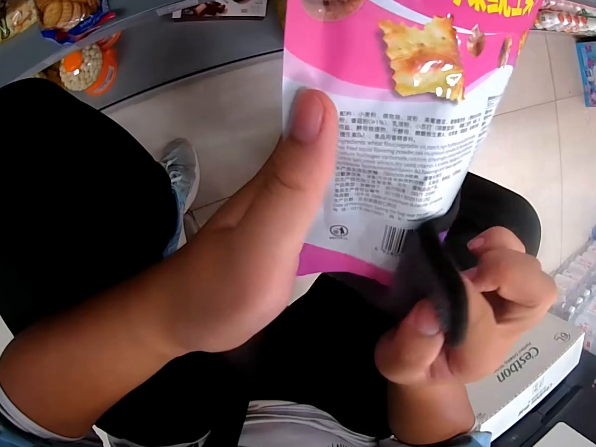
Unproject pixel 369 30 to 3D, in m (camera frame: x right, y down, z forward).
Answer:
(0.019, -0.059, 0.086)

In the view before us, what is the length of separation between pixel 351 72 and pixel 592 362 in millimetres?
1445

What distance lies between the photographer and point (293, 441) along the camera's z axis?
11.35 inches

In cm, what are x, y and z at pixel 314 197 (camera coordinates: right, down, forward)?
(0.5, -0.8, 10.4)

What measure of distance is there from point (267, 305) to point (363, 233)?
5.9 cm

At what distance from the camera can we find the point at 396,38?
0.288 feet

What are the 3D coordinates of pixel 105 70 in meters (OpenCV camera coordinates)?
(-0.374, -0.259, 0.483)

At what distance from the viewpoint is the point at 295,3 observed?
0.079 meters

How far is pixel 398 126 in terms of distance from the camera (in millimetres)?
110

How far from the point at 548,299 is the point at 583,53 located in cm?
154.5

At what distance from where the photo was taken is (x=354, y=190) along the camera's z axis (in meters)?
0.132

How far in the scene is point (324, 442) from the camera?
0.995 ft

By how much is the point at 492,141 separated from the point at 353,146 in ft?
3.239

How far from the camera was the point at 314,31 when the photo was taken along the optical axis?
88 millimetres

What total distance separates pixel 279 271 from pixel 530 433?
3.920 feet

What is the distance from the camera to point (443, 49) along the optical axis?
0.294 feet

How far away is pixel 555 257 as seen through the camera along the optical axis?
1.164 m
